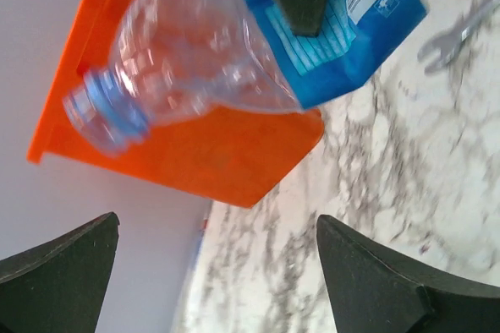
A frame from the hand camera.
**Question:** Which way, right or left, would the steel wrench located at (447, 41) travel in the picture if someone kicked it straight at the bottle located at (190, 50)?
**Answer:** left

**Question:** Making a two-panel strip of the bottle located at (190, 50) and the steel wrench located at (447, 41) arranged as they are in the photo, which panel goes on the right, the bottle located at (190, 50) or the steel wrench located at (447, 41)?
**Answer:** the steel wrench

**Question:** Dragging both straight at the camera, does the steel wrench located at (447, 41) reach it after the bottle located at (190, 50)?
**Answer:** yes

